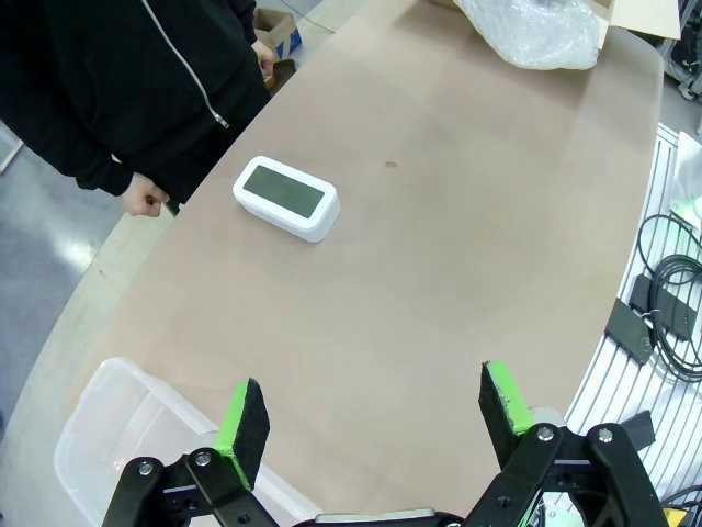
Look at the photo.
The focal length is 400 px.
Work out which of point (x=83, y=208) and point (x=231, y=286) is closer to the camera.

point (x=231, y=286)

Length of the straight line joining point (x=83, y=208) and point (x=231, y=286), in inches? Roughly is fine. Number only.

68

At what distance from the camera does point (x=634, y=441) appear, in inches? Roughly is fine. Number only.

19

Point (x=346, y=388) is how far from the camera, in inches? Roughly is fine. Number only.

18

